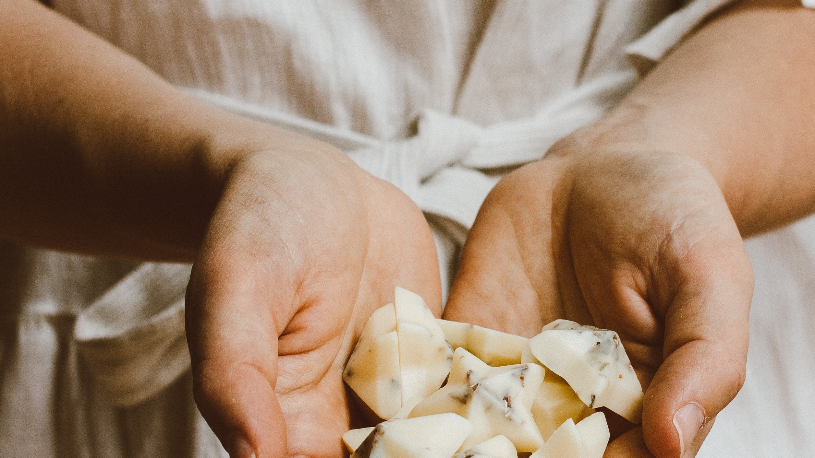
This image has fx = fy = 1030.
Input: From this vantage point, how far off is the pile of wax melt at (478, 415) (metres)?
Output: 0.329 metres
